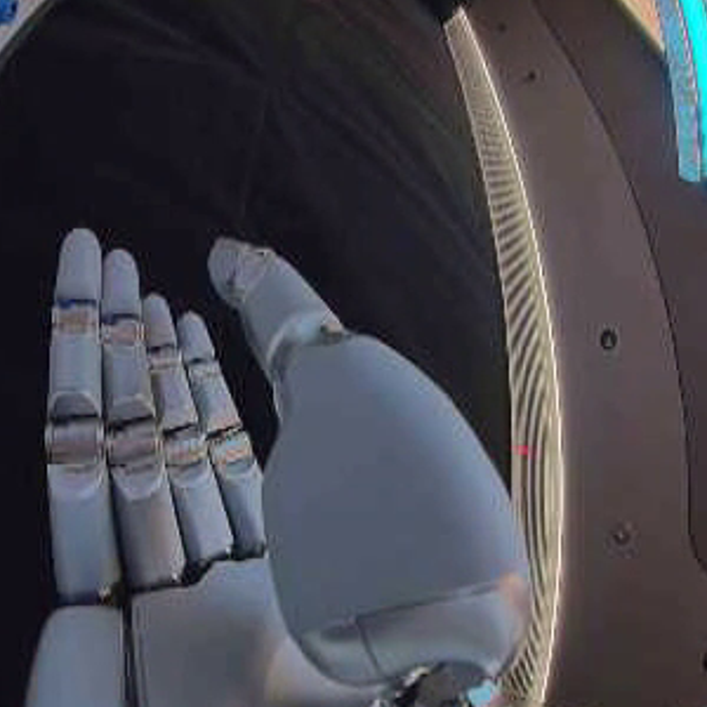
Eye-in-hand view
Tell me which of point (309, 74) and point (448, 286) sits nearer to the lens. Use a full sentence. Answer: When point (309, 74) and point (448, 286) are compared by distance to the camera, the closer is point (309, 74).
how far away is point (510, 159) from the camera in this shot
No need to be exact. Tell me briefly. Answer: Along the camera's viewing axis, point (510, 159) is 187 centimetres out.
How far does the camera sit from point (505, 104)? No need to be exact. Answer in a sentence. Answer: The distance between the camera and point (505, 104) comes out to 193 centimetres.
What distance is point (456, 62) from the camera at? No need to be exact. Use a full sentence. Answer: Relative to the camera, point (456, 62) sits at a depth of 223 centimetres.
